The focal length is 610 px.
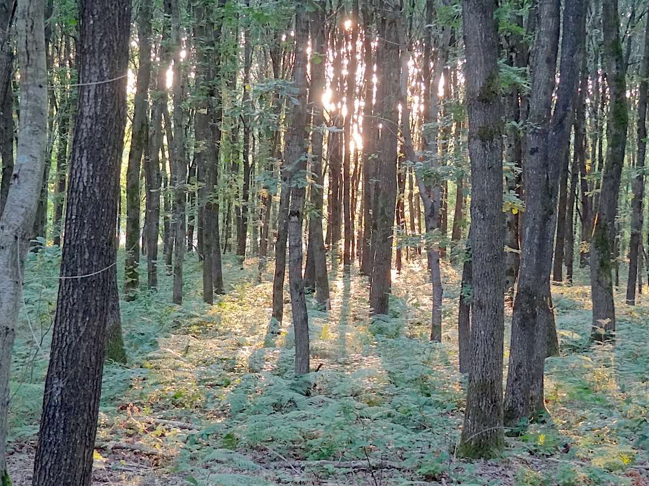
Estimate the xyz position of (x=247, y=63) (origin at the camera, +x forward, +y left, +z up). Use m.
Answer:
(22.97, 2.91, 6.78)

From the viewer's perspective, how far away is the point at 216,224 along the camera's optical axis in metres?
18.2

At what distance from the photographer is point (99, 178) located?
446cm

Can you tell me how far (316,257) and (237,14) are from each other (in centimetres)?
733

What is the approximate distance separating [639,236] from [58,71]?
17.3 meters

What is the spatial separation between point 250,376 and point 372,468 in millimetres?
4089

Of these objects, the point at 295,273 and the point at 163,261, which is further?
the point at 163,261

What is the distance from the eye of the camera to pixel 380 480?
6489 mm

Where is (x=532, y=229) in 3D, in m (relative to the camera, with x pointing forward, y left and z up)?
(8.32, -2.87, 0.18)

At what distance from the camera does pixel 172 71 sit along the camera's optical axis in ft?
50.8

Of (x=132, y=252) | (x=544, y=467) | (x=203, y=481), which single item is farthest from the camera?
(x=132, y=252)

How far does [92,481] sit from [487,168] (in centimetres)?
552

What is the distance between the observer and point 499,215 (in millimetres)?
6991

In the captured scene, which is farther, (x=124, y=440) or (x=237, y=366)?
(x=237, y=366)

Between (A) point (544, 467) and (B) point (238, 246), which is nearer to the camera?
(A) point (544, 467)

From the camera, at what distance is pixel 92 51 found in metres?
4.48

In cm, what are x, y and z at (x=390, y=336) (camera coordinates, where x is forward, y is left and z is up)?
(1452, -158, -224)

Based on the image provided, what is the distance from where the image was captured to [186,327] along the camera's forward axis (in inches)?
572

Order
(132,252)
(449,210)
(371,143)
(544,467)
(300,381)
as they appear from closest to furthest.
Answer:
(544,467) < (300,381) < (132,252) < (371,143) < (449,210)

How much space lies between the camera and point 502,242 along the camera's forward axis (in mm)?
7111

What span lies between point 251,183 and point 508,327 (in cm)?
1382

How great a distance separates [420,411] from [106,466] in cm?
429

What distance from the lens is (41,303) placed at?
9930mm
